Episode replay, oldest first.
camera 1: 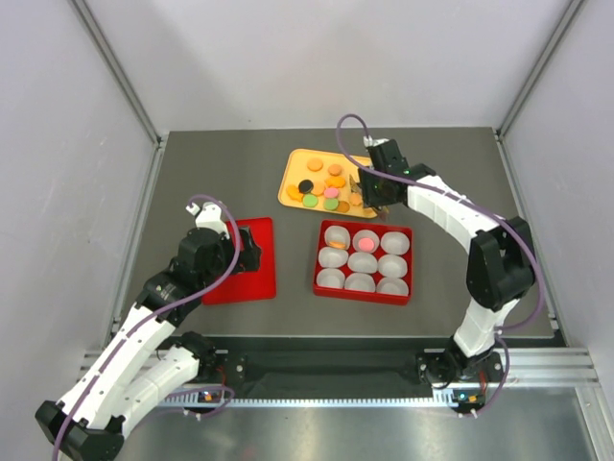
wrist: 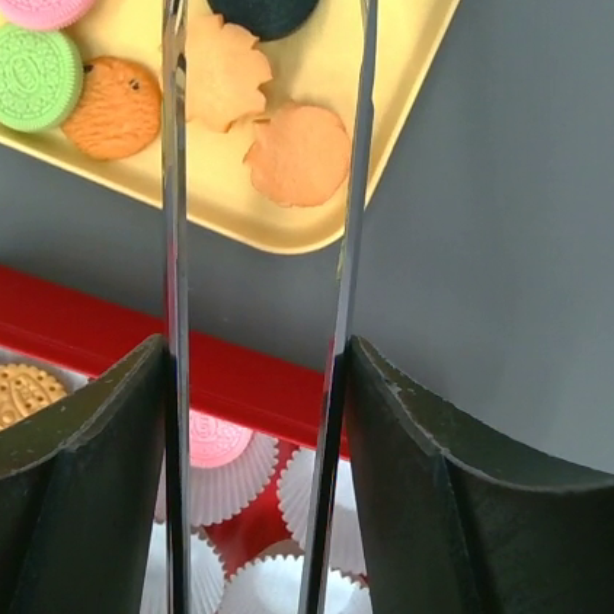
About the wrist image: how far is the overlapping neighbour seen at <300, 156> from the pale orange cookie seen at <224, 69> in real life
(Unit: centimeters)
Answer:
The real-world distance between the pale orange cookie seen at <224, 69> and the overlapping neighbour seen at <300, 156> is approximately 4.4 cm.
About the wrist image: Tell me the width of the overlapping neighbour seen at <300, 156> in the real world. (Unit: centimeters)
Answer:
The span of the overlapping neighbour seen at <300, 156> from edge to edge is 4.1 cm.
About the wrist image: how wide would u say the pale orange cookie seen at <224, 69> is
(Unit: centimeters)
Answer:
The breadth of the pale orange cookie seen at <224, 69> is about 3.1 cm.
